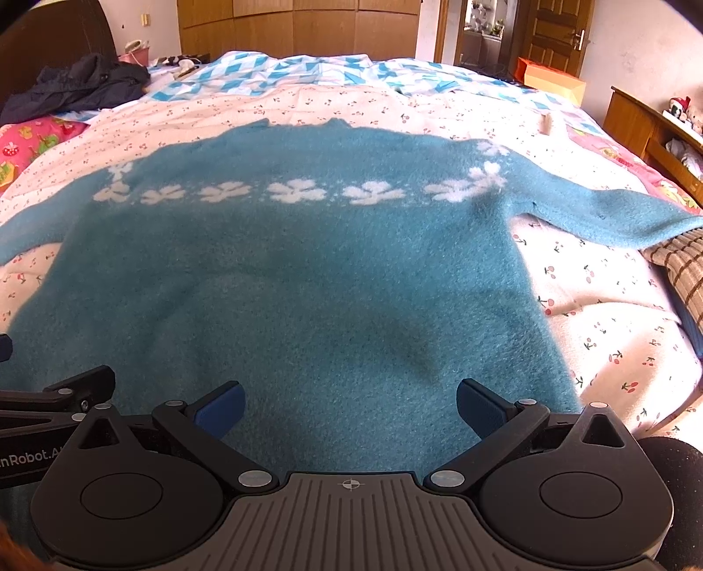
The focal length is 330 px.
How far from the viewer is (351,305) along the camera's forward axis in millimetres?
206

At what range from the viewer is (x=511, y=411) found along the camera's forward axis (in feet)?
0.280

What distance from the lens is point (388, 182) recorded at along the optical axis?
11.80 inches

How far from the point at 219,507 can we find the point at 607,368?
0.257 m

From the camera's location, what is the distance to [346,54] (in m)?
1.761

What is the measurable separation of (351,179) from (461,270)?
14.7 cm

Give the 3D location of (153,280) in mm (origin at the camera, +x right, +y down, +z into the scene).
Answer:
(-147, -17, 211)

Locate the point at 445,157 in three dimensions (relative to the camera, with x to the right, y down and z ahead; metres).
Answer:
(0.103, -0.162, 0.326)

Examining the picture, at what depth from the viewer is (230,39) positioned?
1.594 m

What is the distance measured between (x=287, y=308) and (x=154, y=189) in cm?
23.7

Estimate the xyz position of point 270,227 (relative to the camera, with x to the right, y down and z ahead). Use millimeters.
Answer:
(-65, -61, 253)

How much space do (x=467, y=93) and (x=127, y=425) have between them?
0.770m

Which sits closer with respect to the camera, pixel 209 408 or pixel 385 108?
pixel 209 408

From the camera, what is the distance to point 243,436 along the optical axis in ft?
0.487

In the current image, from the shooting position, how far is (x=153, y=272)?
21.6 centimetres

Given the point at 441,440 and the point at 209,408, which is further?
the point at 441,440

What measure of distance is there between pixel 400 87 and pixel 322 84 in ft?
0.640

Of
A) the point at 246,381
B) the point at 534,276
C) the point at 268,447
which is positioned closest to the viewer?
the point at 268,447

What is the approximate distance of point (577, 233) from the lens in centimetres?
25.7

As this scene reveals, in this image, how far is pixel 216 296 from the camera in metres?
0.203

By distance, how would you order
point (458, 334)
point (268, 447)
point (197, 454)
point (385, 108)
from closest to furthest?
point (197, 454), point (268, 447), point (458, 334), point (385, 108)

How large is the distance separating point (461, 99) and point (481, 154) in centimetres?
35.4

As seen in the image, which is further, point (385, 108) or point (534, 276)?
point (385, 108)
